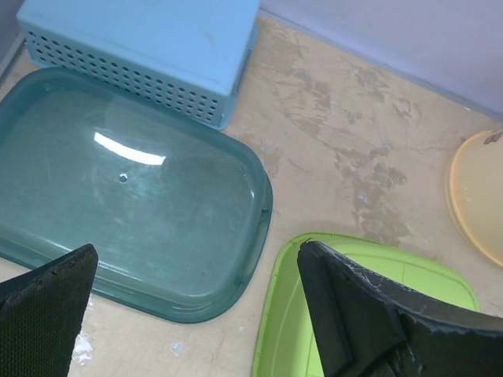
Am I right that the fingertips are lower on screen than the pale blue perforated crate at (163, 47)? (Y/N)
Y.

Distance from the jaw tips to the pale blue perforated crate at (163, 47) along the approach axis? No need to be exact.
About 33 centimetres.

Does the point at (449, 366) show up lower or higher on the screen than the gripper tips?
Lower.

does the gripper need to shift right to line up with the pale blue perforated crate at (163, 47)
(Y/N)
N.

